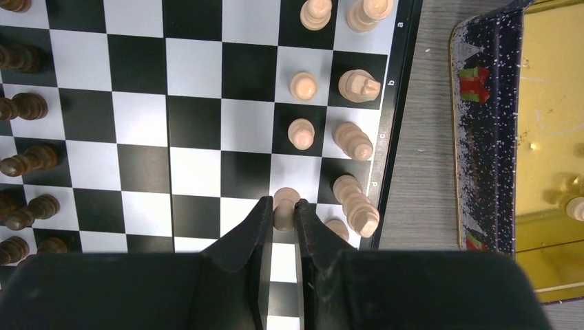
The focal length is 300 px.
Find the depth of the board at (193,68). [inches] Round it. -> About 7 in.
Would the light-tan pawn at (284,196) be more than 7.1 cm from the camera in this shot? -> Yep.
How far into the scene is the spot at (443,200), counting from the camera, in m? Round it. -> About 0.21 m.
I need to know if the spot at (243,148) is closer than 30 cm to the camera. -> Yep.
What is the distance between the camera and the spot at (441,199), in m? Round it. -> About 0.21 m.
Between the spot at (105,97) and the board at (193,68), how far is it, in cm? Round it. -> About 6 cm.
